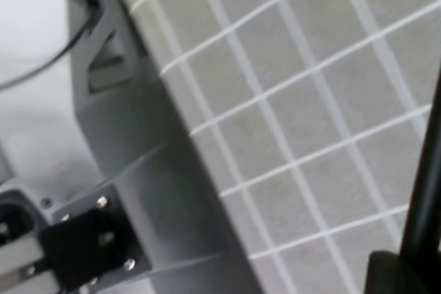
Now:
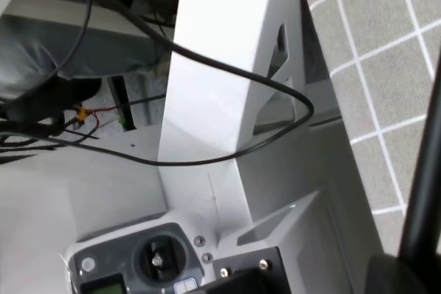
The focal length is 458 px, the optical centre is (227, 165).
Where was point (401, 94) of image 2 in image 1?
[193, 20]
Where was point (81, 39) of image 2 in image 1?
out of view
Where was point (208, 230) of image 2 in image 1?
[56, 192]
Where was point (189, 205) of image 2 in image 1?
[35, 174]
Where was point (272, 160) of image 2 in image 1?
[114, 118]
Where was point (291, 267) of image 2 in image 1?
[130, 202]
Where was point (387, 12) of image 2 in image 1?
out of view
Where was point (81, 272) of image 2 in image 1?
out of view
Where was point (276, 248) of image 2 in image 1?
[112, 185]
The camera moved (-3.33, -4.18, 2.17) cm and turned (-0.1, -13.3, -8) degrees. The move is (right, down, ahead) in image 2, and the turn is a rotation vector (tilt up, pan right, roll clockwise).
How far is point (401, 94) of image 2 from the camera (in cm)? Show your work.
Match in image 1: (193, 20)
Lens distortion: small
With the camera's turn undone = (193, 20) rotated by (0.1, 13.3, 8) degrees = (321, 21)
Shift in x = 321 - 401 = -80 px
Pixels from centre = 321 - 227 = 94 px
Depth = (focal length · move right - pixels from centre · move ahead) / shift = (458 · (-3.33) - 94 · 2.17) / (-80) = (-1525.14 - 203.98) / (-80) = -1729.12 / (-80) = 21.6 cm
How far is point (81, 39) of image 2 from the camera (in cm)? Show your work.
Match in image 1: out of view, so can't triangulate
Estimated depth ≈ 54.1 cm
